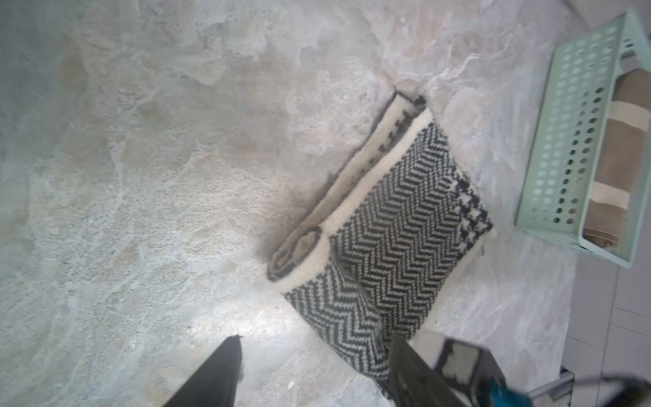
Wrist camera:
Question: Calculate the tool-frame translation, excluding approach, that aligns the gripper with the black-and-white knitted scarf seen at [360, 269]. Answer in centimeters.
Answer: 4.9 to the right and 8.9 down

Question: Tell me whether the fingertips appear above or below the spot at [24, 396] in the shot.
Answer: above

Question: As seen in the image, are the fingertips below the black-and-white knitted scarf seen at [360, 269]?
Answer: yes

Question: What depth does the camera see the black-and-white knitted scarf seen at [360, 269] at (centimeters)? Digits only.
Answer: 26.5

